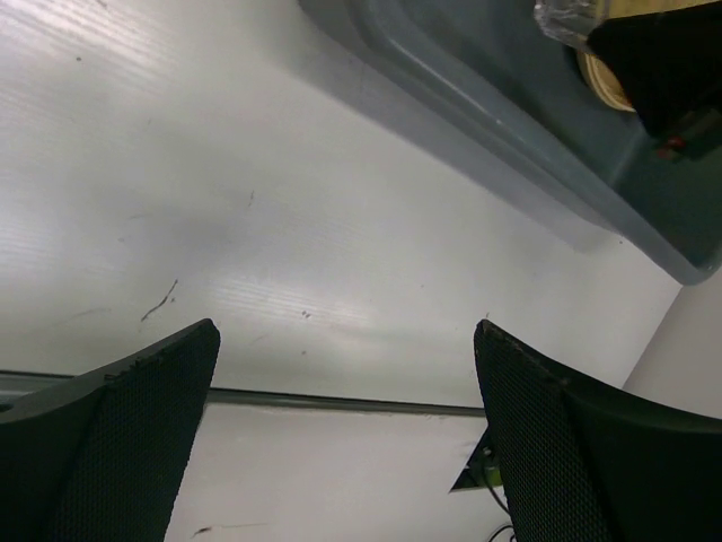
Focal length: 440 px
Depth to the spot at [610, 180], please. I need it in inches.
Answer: 21.1 inches
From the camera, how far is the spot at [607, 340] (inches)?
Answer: 28.4 inches
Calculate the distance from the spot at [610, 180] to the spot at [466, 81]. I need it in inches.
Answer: 16.1 inches
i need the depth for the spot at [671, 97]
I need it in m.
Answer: 0.261 metres
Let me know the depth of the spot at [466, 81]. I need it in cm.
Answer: 21.6 centimetres
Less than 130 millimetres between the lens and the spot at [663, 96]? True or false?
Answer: False
